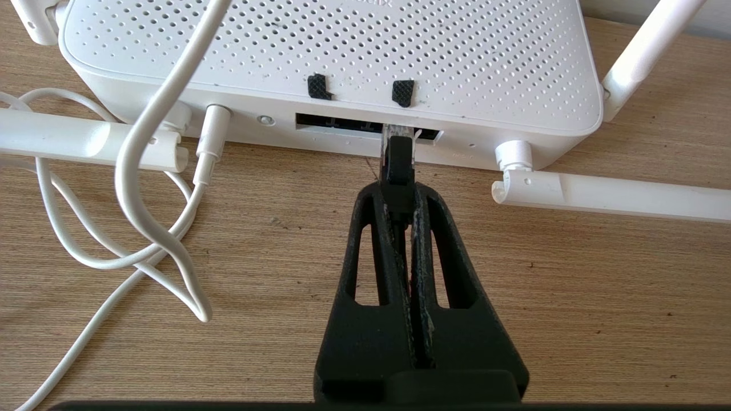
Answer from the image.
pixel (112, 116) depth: 154 mm
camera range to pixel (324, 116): 138 mm
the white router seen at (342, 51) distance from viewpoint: 138 mm
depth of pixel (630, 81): 158 mm
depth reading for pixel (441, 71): 141 mm
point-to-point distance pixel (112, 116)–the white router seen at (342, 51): 100 mm
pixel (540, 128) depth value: 142 mm
